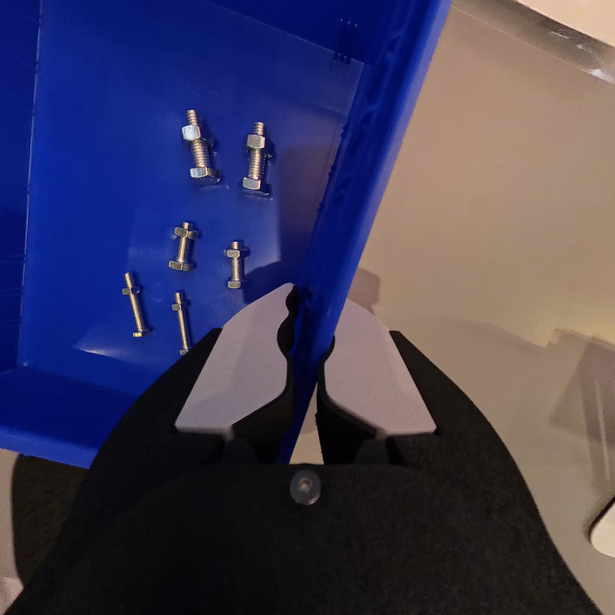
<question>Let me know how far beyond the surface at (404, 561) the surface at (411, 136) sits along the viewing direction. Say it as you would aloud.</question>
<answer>twelve centimetres</answer>
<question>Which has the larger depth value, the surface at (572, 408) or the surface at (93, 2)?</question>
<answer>the surface at (572, 408)</answer>
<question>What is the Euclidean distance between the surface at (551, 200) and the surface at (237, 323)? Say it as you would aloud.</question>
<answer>twenty-two centimetres</answer>
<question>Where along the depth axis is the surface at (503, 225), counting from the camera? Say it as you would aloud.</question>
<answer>eighteen centimetres</answer>
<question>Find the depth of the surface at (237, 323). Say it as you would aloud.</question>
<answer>ten centimetres</answer>
